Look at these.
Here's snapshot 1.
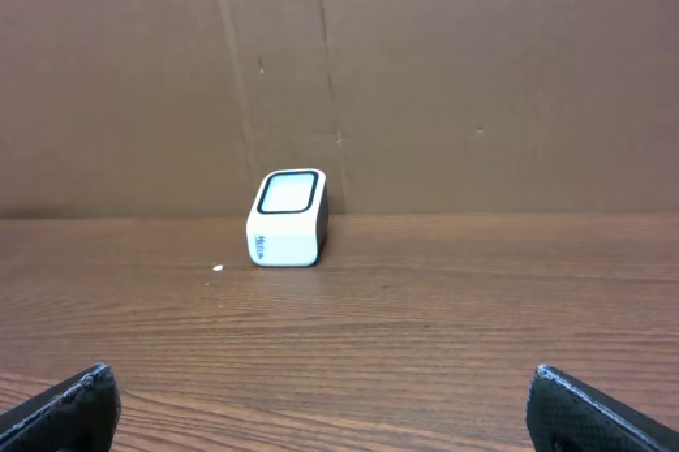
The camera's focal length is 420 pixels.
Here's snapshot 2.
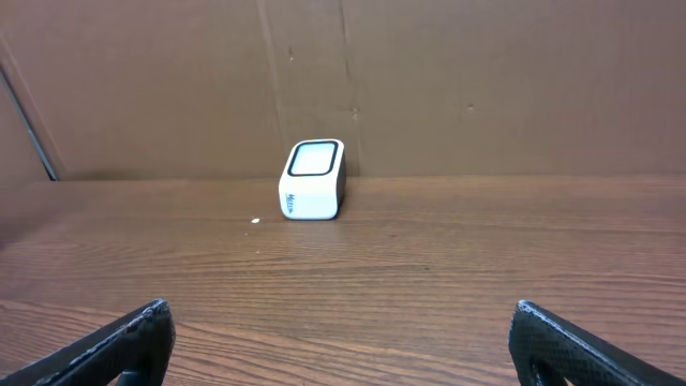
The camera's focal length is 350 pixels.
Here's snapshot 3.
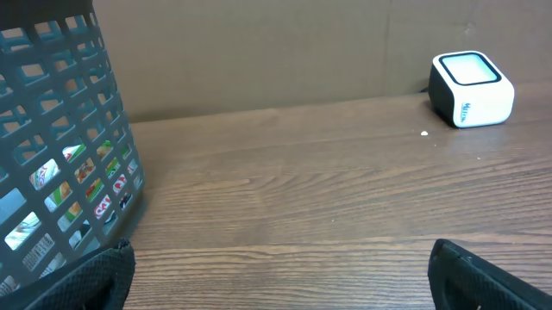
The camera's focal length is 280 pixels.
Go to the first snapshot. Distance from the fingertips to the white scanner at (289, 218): 424 millimetres.
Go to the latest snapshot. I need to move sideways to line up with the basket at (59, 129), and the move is 184 millimetres left.
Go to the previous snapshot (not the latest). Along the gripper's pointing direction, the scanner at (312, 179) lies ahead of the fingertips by 403 millimetres.
